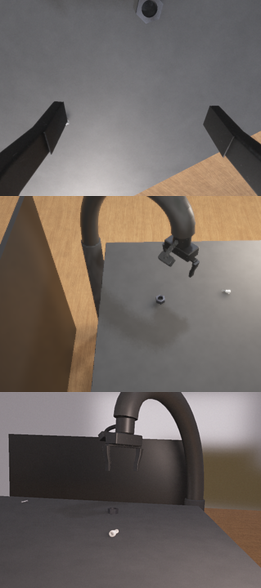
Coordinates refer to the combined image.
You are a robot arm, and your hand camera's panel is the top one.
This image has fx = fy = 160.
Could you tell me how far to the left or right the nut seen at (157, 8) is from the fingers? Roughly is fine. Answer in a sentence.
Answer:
The left-right offset of the nut seen at (157, 8) with respect to the end effector is 3 centimetres to the right.
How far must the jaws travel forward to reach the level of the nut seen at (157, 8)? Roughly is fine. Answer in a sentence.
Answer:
The nut seen at (157, 8) lies ahead of the gripper tips, along the gripper axis, by 14 centimetres.
